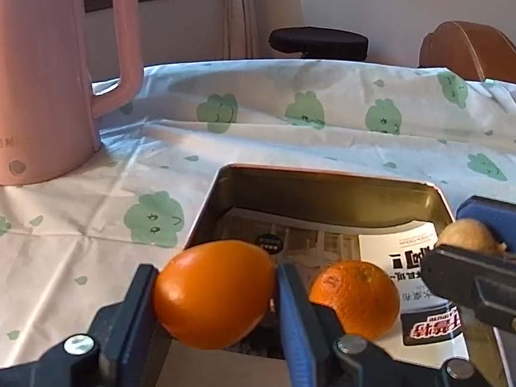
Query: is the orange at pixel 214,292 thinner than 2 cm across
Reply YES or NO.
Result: NO
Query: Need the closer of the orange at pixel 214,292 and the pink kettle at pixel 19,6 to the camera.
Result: the orange
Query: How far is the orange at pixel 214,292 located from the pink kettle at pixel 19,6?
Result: 11.3 in
